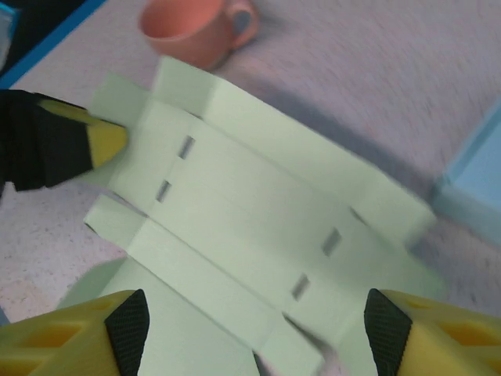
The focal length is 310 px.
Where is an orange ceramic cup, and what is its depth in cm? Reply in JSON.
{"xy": [199, 45], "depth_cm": 35.8}
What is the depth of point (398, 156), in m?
0.298
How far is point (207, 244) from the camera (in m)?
0.262
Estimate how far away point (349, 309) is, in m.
0.225
